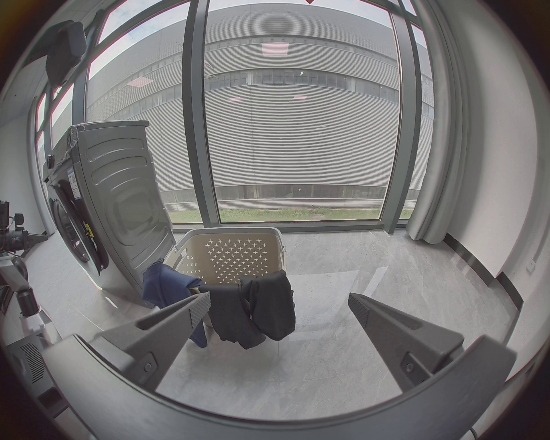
estimated depth of the surface at <189, 301> (metres):
0.084
depth to the surface at <267, 187> (metres):
1.079
distant one of the surface at <357, 132>, the surface at <233, 352>:
surface at <357, 132>
farther target (the surface at <226, 306>, the surface at <320, 195>):
surface at <320, 195>
the surface at <210, 203> observed depth (metres):
1.027
Euclidean the surface at <357, 132>–the surface at <210, 203> (metres):
1.173
the surface at <226, 306> distance from the surface at <267, 187> (metres):
0.866
